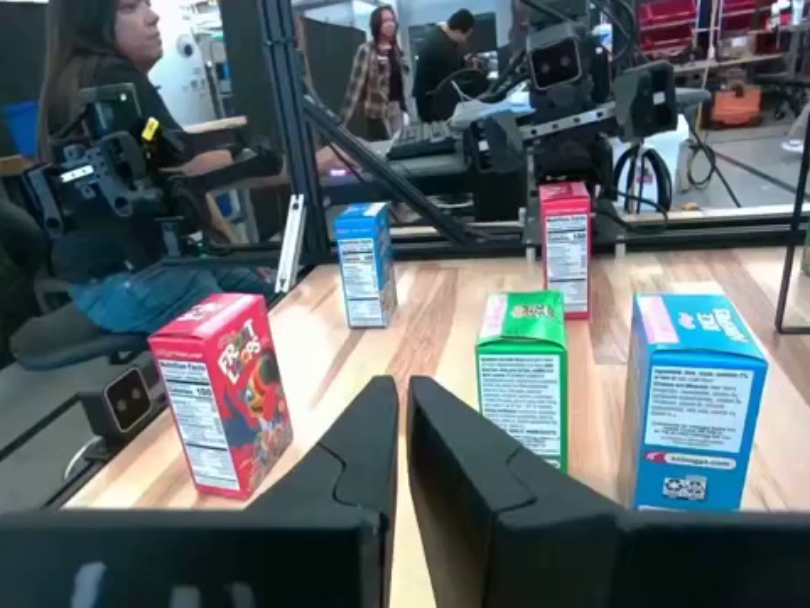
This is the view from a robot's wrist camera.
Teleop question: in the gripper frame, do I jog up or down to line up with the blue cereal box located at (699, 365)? down
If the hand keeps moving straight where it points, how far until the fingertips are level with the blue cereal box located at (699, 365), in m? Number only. 0.107
